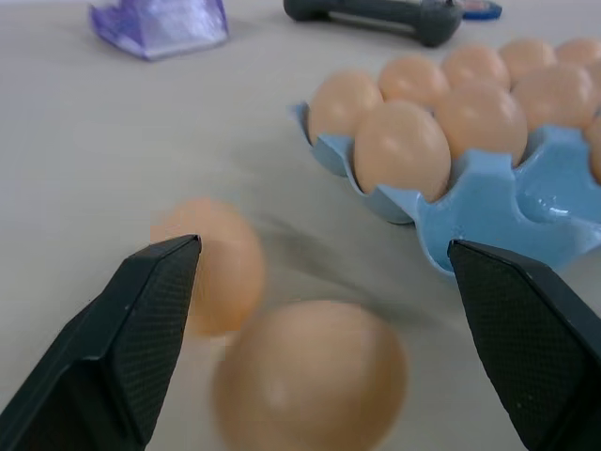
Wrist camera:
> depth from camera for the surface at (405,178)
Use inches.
5.8
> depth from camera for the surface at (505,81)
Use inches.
8.2
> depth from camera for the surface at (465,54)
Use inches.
8.2
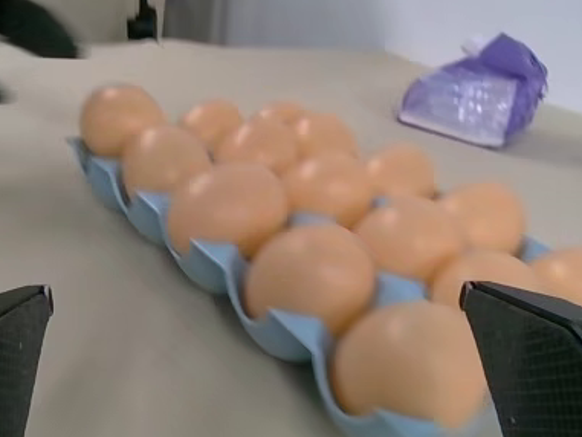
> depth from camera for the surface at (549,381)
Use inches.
3.2
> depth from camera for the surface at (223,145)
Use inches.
12.4
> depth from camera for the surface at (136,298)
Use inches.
9.9
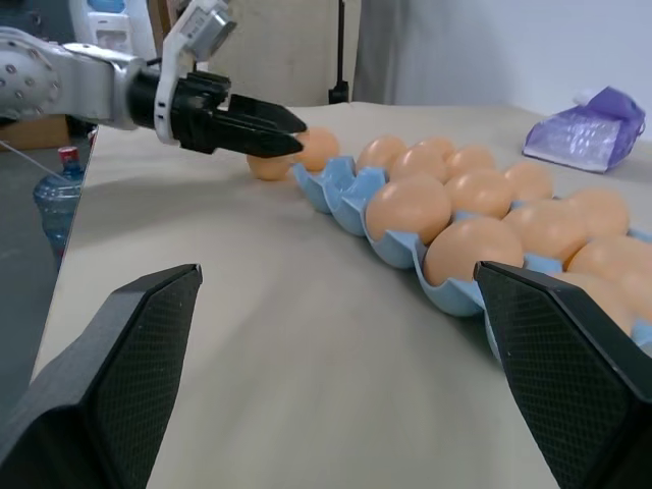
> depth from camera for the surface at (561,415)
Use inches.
2.7
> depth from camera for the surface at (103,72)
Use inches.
12.1
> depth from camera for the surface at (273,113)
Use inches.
13.8
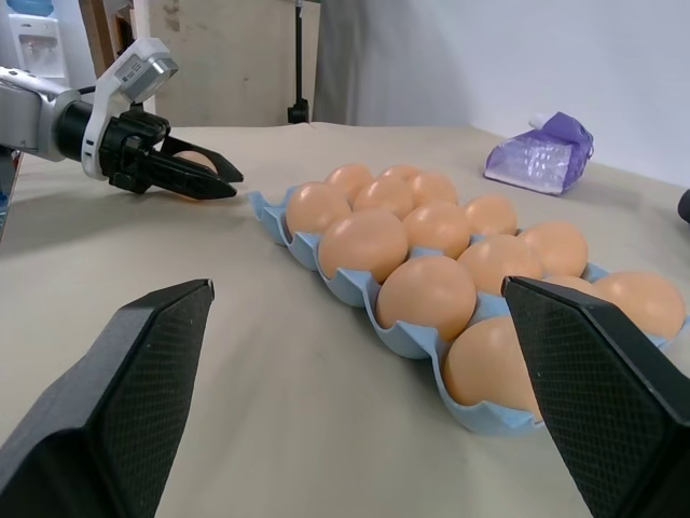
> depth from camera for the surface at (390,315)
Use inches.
8.0
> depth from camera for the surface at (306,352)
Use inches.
8.4
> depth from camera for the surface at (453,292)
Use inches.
7.6
